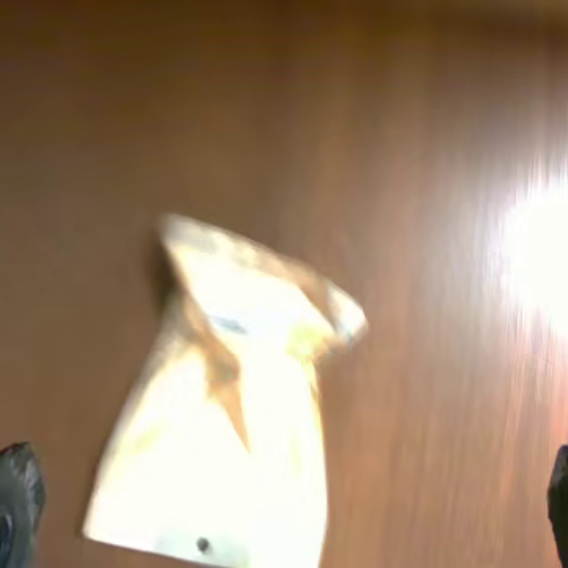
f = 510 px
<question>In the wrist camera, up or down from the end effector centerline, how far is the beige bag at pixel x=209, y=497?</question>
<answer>Around 20.3 cm down, I think.</answer>
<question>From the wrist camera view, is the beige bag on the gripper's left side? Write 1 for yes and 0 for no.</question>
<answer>1</answer>
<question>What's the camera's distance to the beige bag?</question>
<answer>About 34.3 cm from the camera.</answer>
